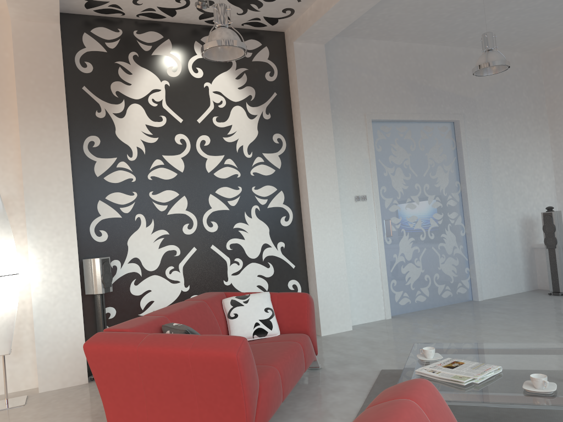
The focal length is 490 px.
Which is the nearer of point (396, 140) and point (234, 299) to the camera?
point (234, 299)

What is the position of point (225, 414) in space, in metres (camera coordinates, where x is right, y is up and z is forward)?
(-0.29, -1.04, 2.50)

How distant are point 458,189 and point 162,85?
4.15 meters

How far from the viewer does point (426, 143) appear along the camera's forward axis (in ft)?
21.4

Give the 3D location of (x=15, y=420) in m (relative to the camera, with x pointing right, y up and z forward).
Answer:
(-1.96, -1.55, 3.60)

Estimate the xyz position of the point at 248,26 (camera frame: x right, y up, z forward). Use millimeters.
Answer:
(-370, 2057, 5420)

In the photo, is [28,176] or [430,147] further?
[430,147]

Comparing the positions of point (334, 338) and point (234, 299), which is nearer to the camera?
point (234, 299)

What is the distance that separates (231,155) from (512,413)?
3.57 meters

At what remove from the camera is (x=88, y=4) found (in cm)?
460

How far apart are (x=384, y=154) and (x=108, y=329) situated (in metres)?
4.35

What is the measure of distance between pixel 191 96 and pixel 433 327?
11.8 feet

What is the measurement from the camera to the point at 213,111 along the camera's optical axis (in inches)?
207

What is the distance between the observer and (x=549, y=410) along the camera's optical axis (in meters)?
2.88

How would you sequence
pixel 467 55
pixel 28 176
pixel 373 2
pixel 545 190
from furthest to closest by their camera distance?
pixel 545 190, pixel 467 55, pixel 373 2, pixel 28 176

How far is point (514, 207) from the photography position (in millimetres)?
6986

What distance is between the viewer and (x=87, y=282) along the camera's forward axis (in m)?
4.49

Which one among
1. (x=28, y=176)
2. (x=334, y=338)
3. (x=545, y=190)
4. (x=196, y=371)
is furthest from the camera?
(x=545, y=190)

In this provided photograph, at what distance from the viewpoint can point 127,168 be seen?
15.9 feet

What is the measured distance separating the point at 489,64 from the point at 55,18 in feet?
14.0

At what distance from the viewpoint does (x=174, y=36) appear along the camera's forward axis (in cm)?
515

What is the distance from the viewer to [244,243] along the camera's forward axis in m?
5.30

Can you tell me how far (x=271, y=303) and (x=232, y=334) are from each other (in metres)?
0.41
